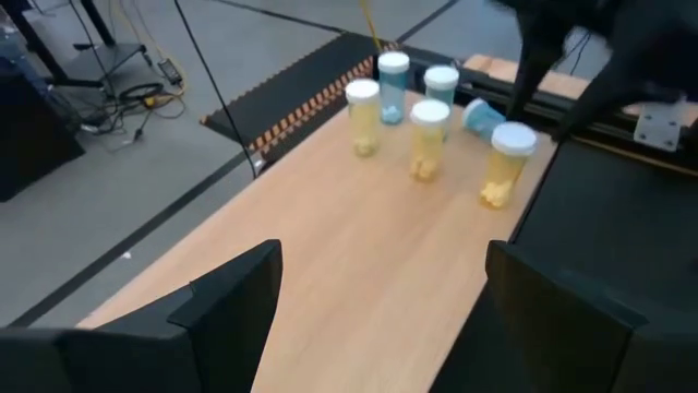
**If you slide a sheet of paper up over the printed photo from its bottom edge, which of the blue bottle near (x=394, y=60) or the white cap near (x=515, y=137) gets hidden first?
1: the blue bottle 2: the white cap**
2

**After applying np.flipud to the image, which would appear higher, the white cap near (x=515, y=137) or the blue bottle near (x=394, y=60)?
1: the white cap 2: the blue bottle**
1

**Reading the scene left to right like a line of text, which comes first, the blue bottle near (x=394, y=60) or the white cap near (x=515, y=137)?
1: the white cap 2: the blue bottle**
2

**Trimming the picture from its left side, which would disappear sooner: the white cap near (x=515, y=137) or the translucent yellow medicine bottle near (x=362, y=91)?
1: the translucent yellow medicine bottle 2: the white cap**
1

